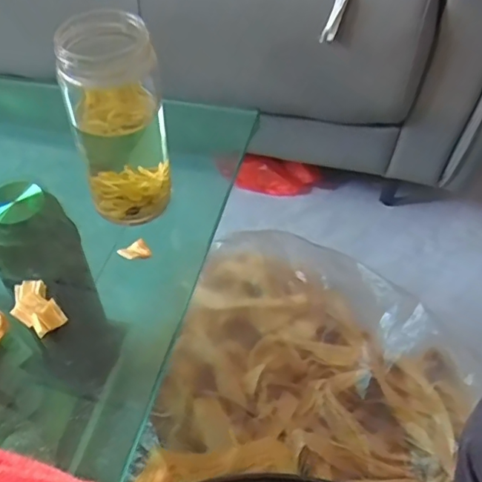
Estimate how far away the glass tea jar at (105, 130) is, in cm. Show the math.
Edge pixels: (99, 9), (127, 225)
True size ≈ 16.6 cm
Size in the image = sqrt((127 - 99)^2 + (225 - 9)^2) = 218 px
Focal length ≈ 550 px
Distance from the camera = focal length * true size / size in the image = 550 * 16.6 / 218 = 41.9 cm
